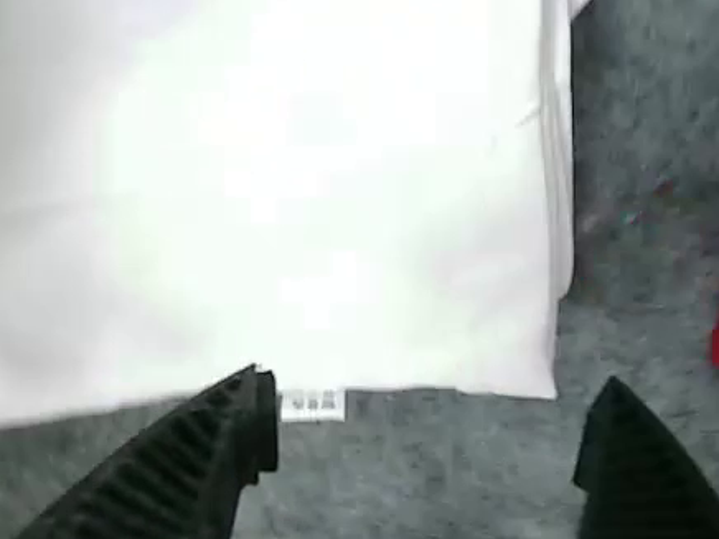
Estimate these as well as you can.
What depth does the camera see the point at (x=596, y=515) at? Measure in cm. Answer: 9.6 centimetres, roughly.
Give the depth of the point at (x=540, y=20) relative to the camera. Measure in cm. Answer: Roughly 16.6 centimetres.
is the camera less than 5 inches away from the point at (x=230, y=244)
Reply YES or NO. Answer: NO.
